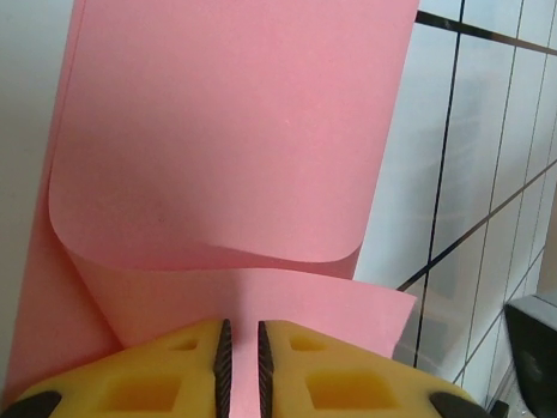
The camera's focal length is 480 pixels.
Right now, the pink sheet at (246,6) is 65 millimetres from the gripper tips.
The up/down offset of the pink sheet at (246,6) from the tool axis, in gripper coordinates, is 60 millimetres up.
